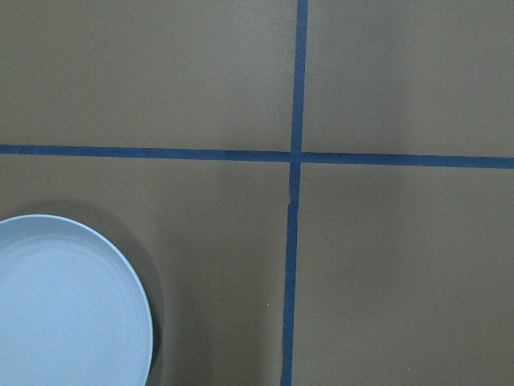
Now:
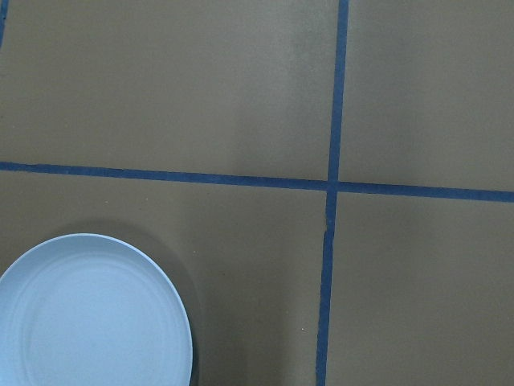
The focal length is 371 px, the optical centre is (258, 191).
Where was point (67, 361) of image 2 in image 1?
[24, 349]
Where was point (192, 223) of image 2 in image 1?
[151, 200]
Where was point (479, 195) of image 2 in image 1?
[446, 162]
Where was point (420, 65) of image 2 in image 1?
[384, 28]
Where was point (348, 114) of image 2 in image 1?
[310, 81]
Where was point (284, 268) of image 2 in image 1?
[248, 244]
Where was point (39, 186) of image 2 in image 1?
out of view
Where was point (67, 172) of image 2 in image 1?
[17, 151]
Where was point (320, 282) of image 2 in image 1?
[285, 257]
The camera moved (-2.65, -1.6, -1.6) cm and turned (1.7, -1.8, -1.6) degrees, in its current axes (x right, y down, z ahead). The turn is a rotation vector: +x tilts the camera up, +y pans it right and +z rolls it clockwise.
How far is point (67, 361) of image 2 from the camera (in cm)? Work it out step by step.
In image 1: (24, 349)
Lens distortion: small
Without the rotation = (24, 349) rotated by (-1.7, 1.8, 1.6) degrees = (33, 353)
Parallax in x = 33 - 67 = -34 px
Pixels from centre = 33 - 258 = -225 px
Depth = (focal length * move right - pixels from centre * move ahead) / parallax = (371 * (-2.65) - (-225) * (-1.6)) / (-34) = (-983.15 - 360) / (-34) = -1343.15 / (-34) = 39.5 cm
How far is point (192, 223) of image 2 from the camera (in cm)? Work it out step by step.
In image 1: (151, 200)
Lens distortion: small
Without the rotation = (151, 200) rotated by (-1.7, 1.8, 1.6) degrees = (163, 208)
Parallax in x = 163 - 192 = -29 px
Pixels from centre = 163 - 258 = -95 px
Depth = (focal length * move right - pixels from centre * move ahead) / parallax = (371 * (-2.65) - (-95) * (-1.6)) / (-29) = (-983.15 - 152) / (-29) = -1135.15 / (-29) = 39.1 cm
